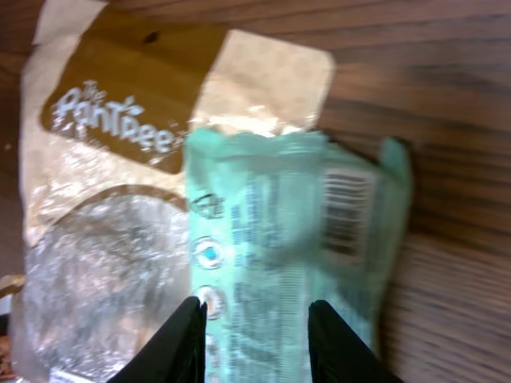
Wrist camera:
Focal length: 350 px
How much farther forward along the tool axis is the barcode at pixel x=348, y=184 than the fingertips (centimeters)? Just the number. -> 2.6
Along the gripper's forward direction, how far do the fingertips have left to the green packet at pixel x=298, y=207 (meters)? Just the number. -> 0.025
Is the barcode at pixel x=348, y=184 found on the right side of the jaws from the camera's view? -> Yes.
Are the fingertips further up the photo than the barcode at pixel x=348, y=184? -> No.
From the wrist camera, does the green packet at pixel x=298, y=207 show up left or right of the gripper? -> right
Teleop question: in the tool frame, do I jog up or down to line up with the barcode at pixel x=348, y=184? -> up
